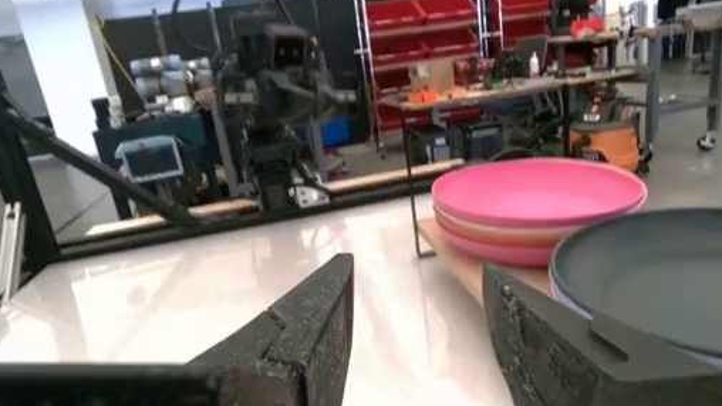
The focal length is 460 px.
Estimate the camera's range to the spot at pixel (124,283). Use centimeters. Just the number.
58.7

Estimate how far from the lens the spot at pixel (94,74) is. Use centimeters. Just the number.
394.0

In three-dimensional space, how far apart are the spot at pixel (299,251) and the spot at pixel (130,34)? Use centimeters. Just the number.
360.2

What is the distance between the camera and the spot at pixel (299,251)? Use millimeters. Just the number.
609

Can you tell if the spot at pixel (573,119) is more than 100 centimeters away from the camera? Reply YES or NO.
YES

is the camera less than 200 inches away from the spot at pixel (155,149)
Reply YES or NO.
YES

